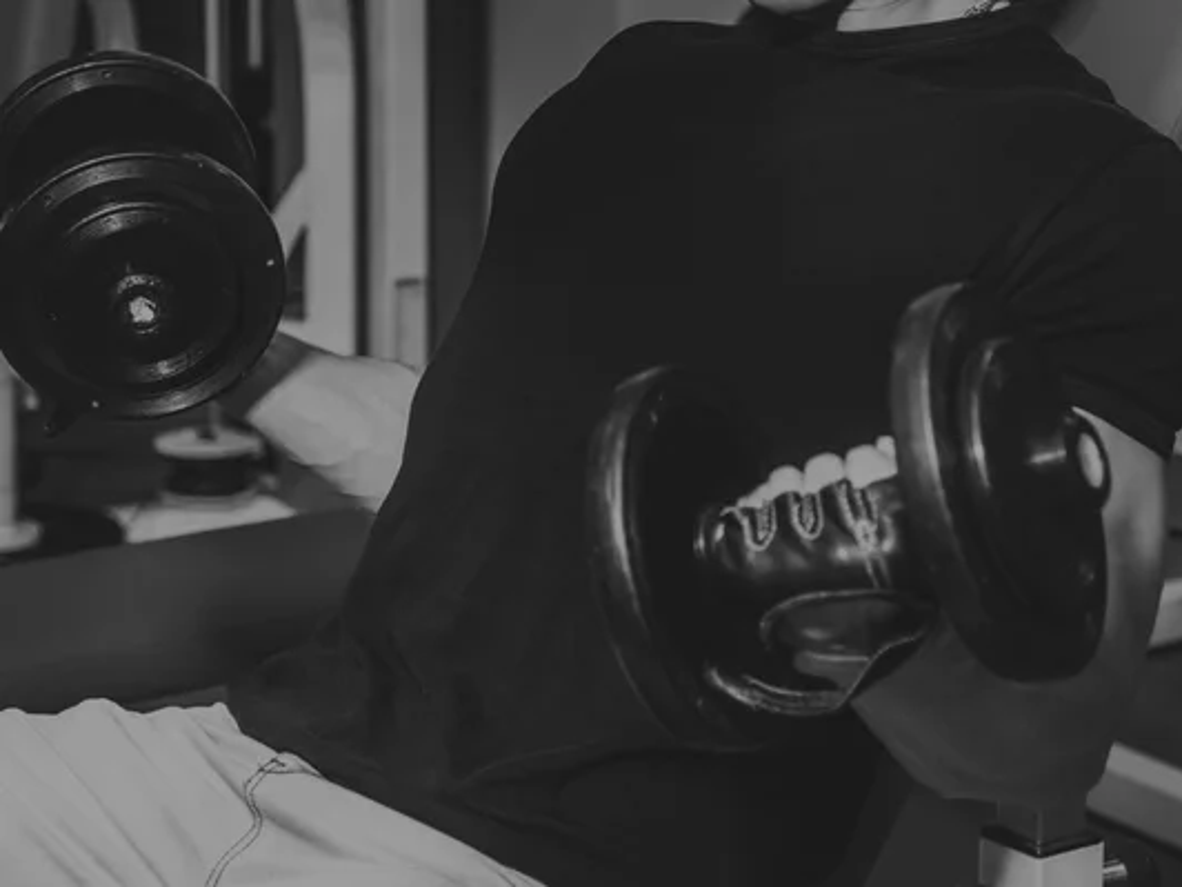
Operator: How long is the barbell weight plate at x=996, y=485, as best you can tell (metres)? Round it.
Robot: 0.23 metres or so.
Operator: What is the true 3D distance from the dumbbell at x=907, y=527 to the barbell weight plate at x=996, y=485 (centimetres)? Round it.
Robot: Best guess: 10 centimetres.
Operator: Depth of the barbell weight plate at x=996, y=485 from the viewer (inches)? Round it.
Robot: 66 inches, roughly.
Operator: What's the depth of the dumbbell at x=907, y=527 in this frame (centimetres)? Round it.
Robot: Close to 177 centimetres.
